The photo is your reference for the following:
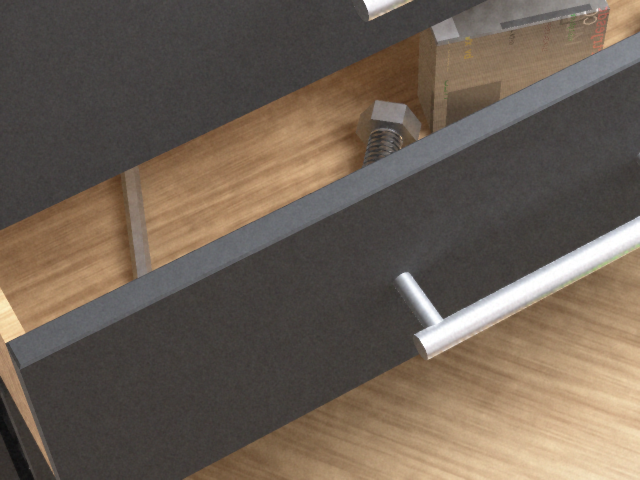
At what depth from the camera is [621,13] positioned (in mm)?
824

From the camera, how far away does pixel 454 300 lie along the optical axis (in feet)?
2.308

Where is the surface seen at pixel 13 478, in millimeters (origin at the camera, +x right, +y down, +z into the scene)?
(-149, 116, 822)

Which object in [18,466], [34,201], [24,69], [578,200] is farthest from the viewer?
[18,466]

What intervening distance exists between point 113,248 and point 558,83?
0.762 ft

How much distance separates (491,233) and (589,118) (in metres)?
0.063

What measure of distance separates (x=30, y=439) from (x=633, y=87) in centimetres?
32.3

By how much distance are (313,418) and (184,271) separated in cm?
32.9

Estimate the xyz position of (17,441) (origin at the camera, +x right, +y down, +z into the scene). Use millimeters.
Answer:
(-154, 103, 859)

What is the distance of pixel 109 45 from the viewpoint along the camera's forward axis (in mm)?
535

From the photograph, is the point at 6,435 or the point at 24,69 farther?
the point at 6,435

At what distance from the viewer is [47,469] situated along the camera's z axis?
2.651ft

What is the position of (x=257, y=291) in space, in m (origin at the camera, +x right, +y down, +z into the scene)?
(-0.023, 0.019, 0.612)

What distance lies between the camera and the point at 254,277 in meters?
0.604

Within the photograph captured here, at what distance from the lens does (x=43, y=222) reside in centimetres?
76.7

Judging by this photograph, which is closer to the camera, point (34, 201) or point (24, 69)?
point (24, 69)

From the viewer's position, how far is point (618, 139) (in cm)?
67.2

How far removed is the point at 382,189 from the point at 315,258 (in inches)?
1.44

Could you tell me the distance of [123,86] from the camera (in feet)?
1.818

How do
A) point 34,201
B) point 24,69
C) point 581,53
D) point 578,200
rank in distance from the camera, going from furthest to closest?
1. point 581,53
2. point 578,200
3. point 34,201
4. point 24,69

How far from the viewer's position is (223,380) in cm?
65.0

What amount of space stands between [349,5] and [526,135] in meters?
0.091
